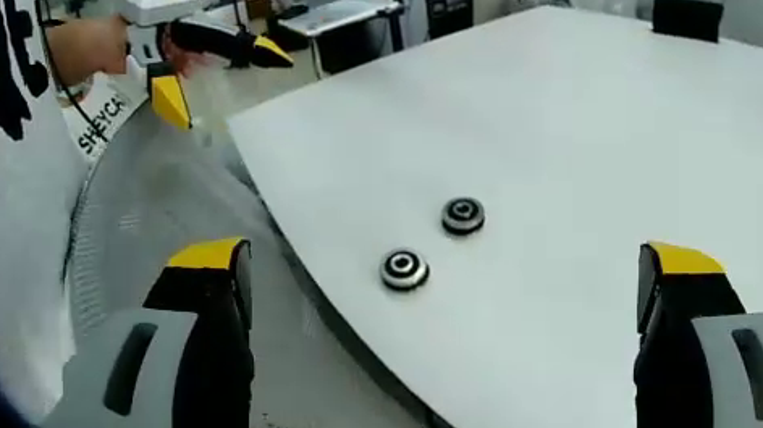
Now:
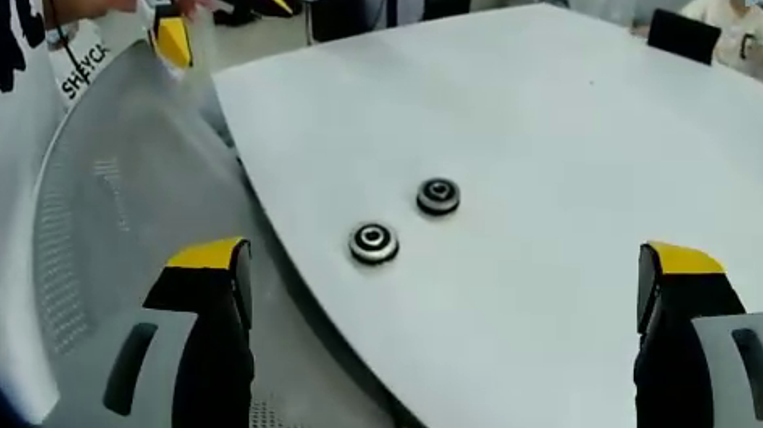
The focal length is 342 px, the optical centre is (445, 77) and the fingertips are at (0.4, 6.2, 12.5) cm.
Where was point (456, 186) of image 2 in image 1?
[479, 204]
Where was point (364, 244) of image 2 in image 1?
[394, 272]
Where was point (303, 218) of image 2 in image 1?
[333, 254]
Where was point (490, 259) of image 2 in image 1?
[519, 272]
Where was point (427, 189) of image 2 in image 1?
[451, 210]
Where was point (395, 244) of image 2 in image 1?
[425, 268]
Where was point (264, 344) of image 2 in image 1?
[306, 378]
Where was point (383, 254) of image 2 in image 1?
[414, 279]
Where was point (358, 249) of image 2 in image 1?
[389, 277]
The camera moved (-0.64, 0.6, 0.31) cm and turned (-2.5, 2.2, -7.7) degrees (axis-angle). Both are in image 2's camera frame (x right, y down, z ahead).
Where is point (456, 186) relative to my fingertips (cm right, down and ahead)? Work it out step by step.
Match in image 1: (479, 204)
Lens distortion: small
Without the rotation = (479, 204) rotated by (2.5, -2.2, 7.7) degrees = (449, 190)
Shift in x = 449 - 456 = -7 px, too small to triangulate
Estimated depth ≈ 32.6 cm
Right of the camera ≈ 1.1 cm
Down from the camera ≈ 10.8 cm
From the fingertips = (right, down, depth) - fingertips = (1.1, 10.8, 32.6) - (0.4, 6.2, 12.5) = (0.7, 4.6, 20.1) cm
Between the fingers? no
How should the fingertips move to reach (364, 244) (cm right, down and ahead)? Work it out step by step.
Match in image 1: (394, 272)
Lens distortion: too large to triangulate
Estimated depth ≈ 25.4 cm
Right of the camera ≈ -6.7 cm
Down from the camera ≈ 13.9 cm
From the fingertips = (right, down, depth) - fingertips = (-6.7, 13.9, 25.4) - (0.4, 6.2, 12.5) = (-7.1, 7.7, 12.9) cm
Between the fingers? no
